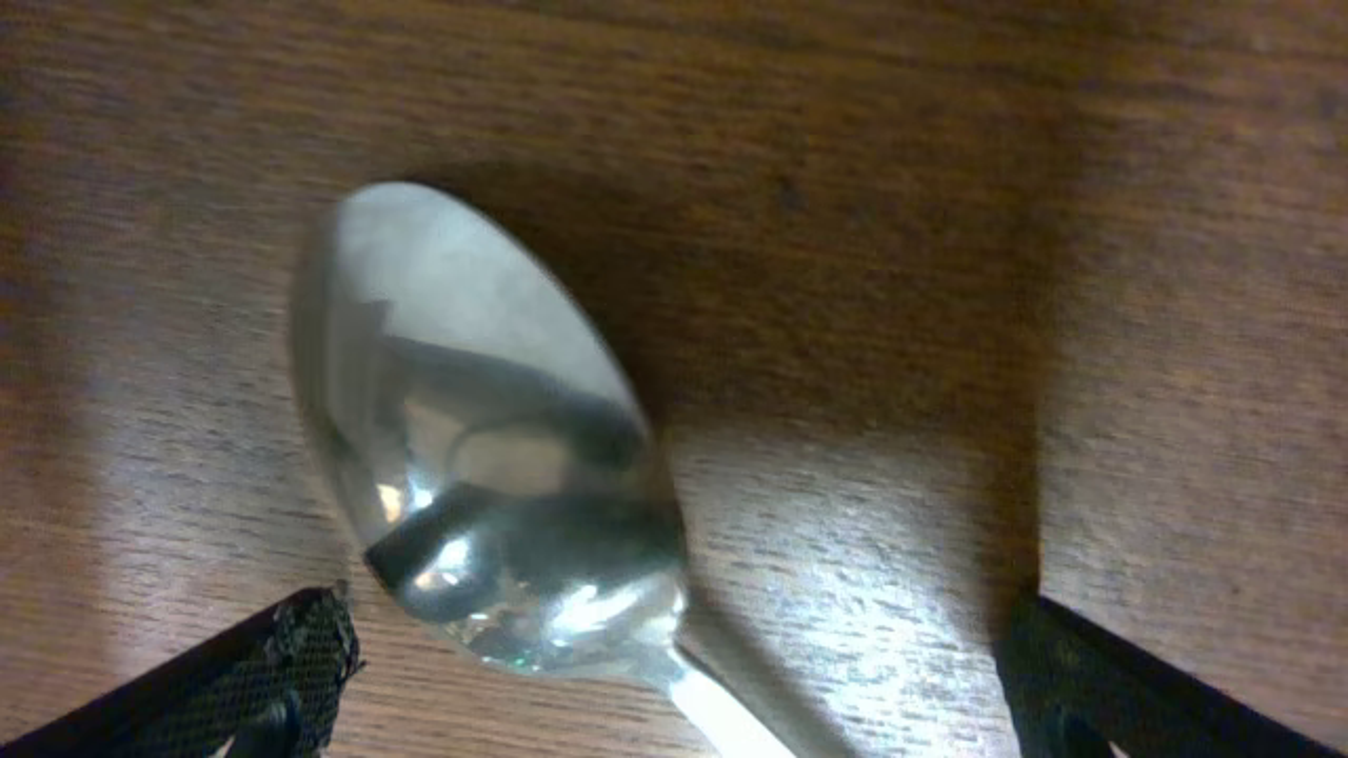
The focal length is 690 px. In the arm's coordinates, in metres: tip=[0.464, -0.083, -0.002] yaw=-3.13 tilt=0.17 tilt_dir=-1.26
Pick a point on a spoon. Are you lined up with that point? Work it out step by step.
Spoon: pixel (474, 422)
Where the gripper would land: (666, 627)
Gap right in the picture ≈ -0.024 m
Gap up in the picture ≈ 0.031 m
Picture right, in the arm's axes = (cos(yaw), sin(yaw)) = (cos(-3.13), sin(-3.13)) = (-1.000, -0.012)
Picture up, in the arm's axes = (-sin(yaw), cos(yaw)) = (0.012, -1.000)
Move = gap right × picture right + gap up × picture up = -0.024 × (-1.000, -0.012) + 0.031 × (0.012, -1.000) = (0.024, -0.031) m
Goal = tip + move = (0.464, -0.083) + (0.024, -0.031) = (0.488, -0.114) m
Length of the move = √(0.024² + (-0.031)²) = 0.039 m
Lined up (within 0.02 m)? 0.039 ≥ 0.02, so no
